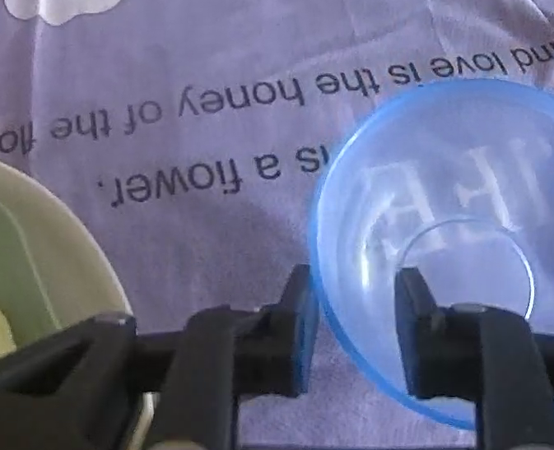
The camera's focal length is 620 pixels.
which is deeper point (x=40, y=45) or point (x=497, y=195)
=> point (x=40, y=45)
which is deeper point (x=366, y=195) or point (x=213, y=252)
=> point (x=213, y=252)
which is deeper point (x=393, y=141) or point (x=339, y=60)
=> point (x=339, y=60)
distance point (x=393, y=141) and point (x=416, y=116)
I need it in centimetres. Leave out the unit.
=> 1.0
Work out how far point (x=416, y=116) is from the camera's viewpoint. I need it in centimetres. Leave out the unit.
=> 16.9
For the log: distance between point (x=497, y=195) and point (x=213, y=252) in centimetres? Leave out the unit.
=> 9.9
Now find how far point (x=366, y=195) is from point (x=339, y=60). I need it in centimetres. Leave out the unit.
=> 9.8
